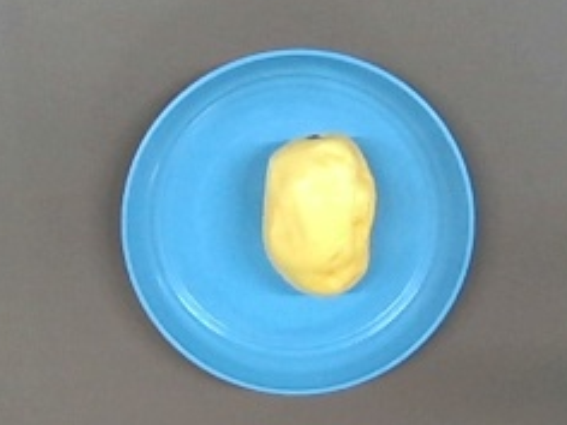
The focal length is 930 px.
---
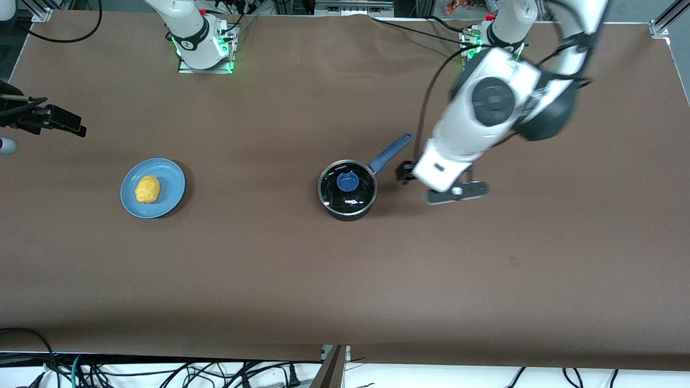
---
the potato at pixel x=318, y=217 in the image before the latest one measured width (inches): 2.3
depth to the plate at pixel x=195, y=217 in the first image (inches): 21.0
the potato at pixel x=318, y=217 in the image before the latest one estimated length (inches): 3.4
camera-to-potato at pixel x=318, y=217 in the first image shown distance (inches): 19.1
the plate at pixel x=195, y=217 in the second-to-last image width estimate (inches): 7.9
